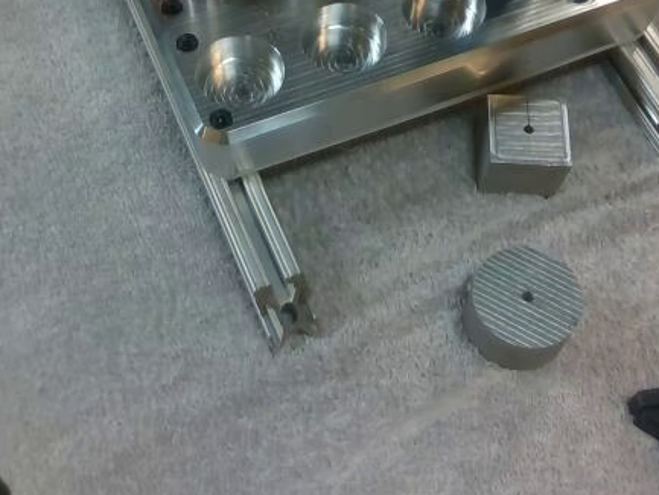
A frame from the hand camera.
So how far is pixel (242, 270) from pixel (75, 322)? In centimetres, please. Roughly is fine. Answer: Estimated: 8 centimetres.
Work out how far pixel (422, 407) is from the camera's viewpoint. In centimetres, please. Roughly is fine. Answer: I'd say 42 centimetres.
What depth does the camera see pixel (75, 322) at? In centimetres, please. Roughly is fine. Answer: Estimated at 43 centimetres.
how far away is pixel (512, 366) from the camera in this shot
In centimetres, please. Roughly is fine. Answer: Approximately 42 centimetres.
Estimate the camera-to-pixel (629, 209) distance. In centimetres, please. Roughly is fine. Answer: Around 46 centimetres.
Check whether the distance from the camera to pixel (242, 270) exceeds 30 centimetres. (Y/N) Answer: Y.
